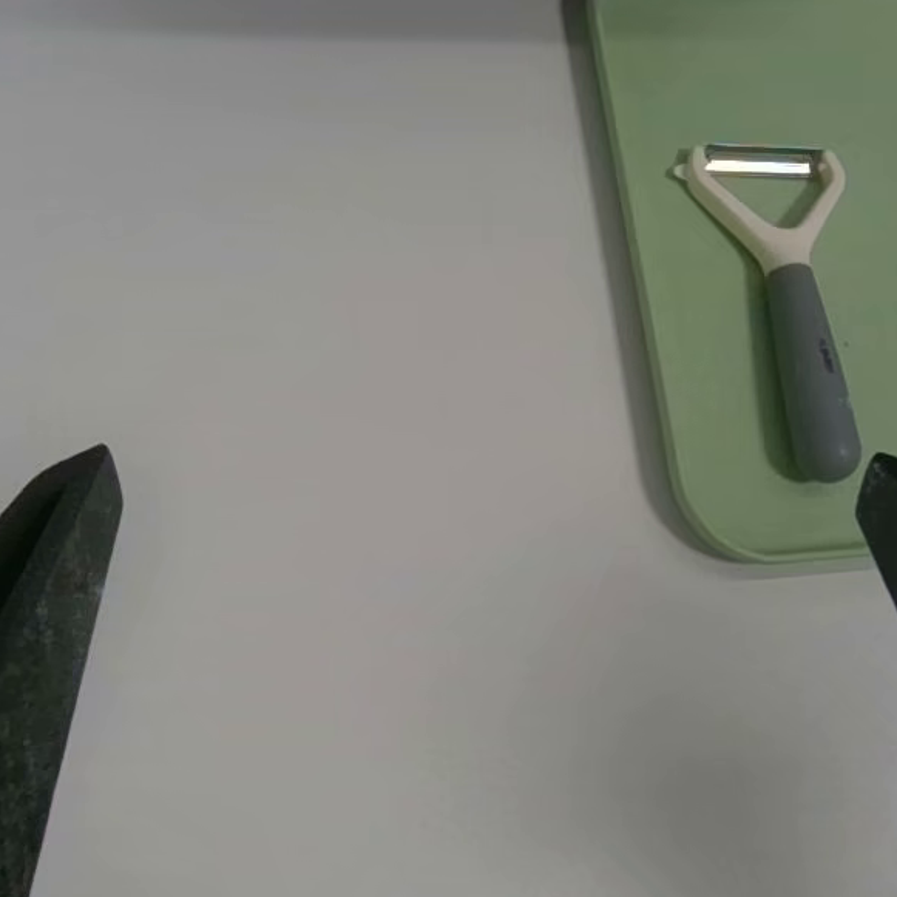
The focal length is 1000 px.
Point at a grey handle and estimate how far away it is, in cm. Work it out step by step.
Location: (826, 446)
Edge pixels: (783, 265), (834, 480)
Span in the image = sqrt((834 - 783)^2 + (480 - 265)^2) = 221 px
True span ≈ 8.5 cm
Depth = focal length * true span / span in the image = 1000 * 8.5 / 221 = 38.5 cm
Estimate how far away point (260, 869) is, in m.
0.304
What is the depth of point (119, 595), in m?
0.318
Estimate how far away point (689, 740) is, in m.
0.339
